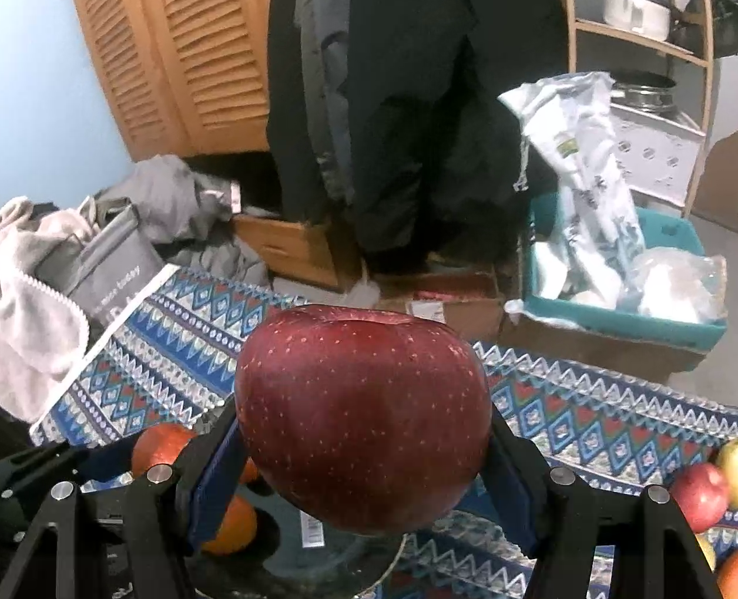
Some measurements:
<question>How far apart are pixel (x=412, y=142) and pixel (x=194, y=472) in real space, point to point? A rough figure will do.</question>
<answer>Just about 52 centimeters.</answer>
<question>Tell me the distance from the viewpoint to pixel (x=412, y=142). A rough figure will do.</question>
<answer>The depth is 50 centimeters.</answer>
<question>What's farther from the viewpoint: pixel (x=108, y=213) or pixel (x=354, y=400)?</question>
<answer>The more distant is pixel (x=108, y=213).</answer>
